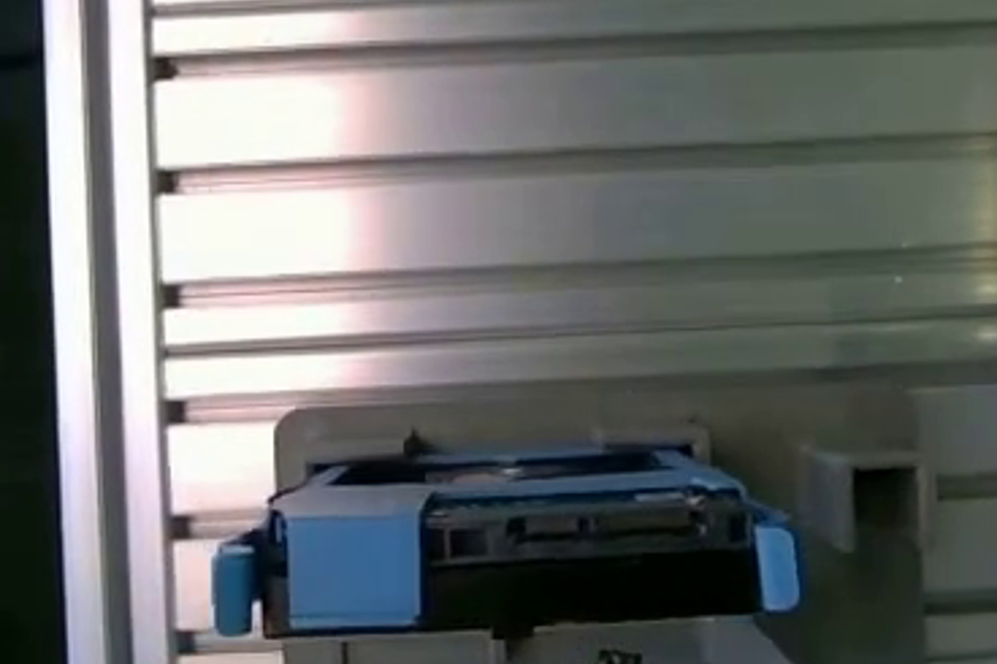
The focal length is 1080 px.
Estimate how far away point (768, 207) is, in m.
0.373
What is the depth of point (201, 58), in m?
0.374
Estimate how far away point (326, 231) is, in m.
0.371
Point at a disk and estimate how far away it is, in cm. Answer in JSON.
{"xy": [513, 551], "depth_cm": 21.5}
